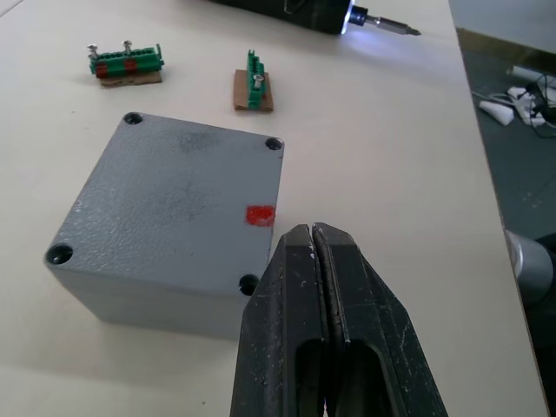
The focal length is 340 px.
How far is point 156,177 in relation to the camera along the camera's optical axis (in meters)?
0.130

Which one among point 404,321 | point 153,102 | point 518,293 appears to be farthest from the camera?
point 153,102

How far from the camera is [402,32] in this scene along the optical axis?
326mm

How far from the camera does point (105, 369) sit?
139mm

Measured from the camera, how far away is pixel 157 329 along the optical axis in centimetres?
14.9

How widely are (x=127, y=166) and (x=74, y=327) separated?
76mm

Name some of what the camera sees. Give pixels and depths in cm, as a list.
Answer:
- lid (166, 201): 12.4 cm

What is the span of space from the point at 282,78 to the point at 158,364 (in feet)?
0.728

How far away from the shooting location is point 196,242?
0.115 m

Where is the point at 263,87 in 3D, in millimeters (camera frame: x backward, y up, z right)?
(-250, 88, -11)

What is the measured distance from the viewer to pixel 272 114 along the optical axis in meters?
0.249

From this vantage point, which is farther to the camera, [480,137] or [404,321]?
[480,137]

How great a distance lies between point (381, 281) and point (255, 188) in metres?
0.073

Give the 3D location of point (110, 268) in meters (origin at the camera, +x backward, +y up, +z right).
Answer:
(-0.106, -0.019, -0.052)

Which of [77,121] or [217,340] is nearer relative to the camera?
[217,340]

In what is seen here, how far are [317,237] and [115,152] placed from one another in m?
0.092

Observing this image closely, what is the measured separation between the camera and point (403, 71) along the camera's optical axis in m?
0.309

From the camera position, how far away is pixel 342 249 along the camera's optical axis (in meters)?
0.077
